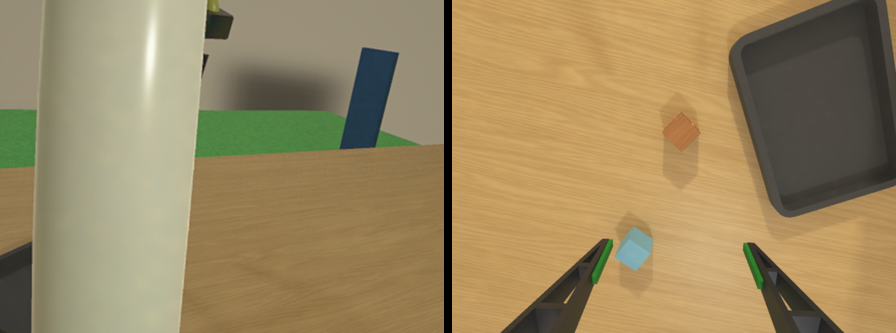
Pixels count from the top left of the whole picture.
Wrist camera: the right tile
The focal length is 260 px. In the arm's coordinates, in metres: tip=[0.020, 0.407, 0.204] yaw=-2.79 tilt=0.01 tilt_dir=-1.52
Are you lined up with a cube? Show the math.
Cube: at (681, 132)
Spot straight below the gripper: (678, 175)
Offset right in the picture ≈ 0.002 m
Offset up in the picture ≈ 0.052 m
Picture right, in the arm's axes = (cos(yaw), sin(yaw)) = (cos(-2.79), sin(-2.79)) = (-0.939, -0.344)
Picture up, in the arm's axes = (-sin(yaw), cos(yaw)) = (0.344, -0.939)
Move = offset right · picture right + offset up · picture up = 0.002 · (-0.939, -0.344) + 0.052 · (0.344, -0.939) = (0.016, -0.050) m
Goal = tip + move = (0.020, 0.407) + (0.016, -0.050) = (0.036, 0.357) m
Length of the move = √(0.016² + (-0.050)²) = 0.052 m
Lined up (within 0.02 m)? 0.052 ≥ 0.02, so no
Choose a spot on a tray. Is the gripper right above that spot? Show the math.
Tray: at (821, 103)
Spot straight below the gripper: (678, 175)
Offset right in the picture ≈ 0.140 m
Offset up in the picture ≈ 0.080 m
Picture right, in the arm's axes = (cos(yaw), sin(yaw)) = (cos(-2.79), sin(-2.79)) = (-0.939, -0.344)
Picture up, in the arm's axes = (-sin(yaw), cos(yaw)) = (0.344, -0.939)
Move = offset right · picture right + offset up · picture up = 0.140 · (-0.939, -0.344) + 0.080 · (0.344, -0.939) = (-0.104, -0.123) m
Goal = tip + move = (0.020, 0.407) + (-0.104, -0.123) = (-0.084, 0.284) m
Length of the move = √((-0.104)² + (-0.123)²) = 0.161 m
Lined up (within 0.02 m)? 0.161 ≥ 0.02, so no
